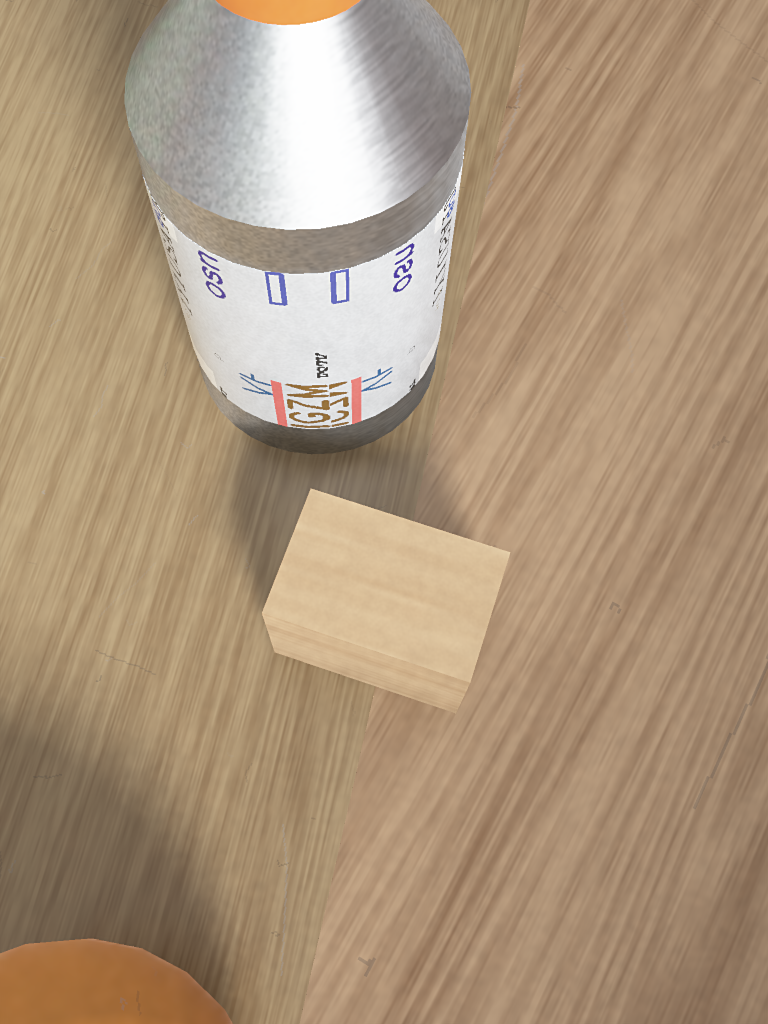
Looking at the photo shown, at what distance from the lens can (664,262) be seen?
11.45 inches

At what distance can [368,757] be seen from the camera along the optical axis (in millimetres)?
240

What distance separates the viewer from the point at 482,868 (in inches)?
9.11

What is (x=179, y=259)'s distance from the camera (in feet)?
0.680

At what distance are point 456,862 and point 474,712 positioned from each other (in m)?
0.034

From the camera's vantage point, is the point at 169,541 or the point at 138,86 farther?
the point at 169,541

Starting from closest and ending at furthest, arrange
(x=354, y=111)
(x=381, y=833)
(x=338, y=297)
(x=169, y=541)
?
(x=354, y=111), (x=338, y=297), (x=381, y=833), (x=169, y=541)

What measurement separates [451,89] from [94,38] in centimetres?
17.8

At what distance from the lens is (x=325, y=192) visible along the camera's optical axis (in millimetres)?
177

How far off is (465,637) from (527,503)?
0.059 m

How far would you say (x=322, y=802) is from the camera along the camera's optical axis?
23.6cm

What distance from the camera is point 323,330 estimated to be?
21.1 centimetres

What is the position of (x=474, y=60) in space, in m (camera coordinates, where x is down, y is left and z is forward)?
(-0.137, -0.027, 0.316)

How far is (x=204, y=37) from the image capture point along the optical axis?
0.550 ft

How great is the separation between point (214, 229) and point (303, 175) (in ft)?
0.068

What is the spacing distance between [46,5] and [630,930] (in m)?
0.308

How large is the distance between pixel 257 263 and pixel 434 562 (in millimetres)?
72

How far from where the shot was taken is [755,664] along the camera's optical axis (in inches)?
9.83

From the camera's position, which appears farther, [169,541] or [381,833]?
[169,541]

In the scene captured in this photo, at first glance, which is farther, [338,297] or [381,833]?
[381,833]

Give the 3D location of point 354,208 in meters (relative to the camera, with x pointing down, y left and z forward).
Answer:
(-0.052, 0.005, 0.179)

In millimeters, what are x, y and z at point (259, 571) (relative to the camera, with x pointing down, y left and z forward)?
(15, 31, 255)

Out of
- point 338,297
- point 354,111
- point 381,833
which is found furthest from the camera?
point 381,833
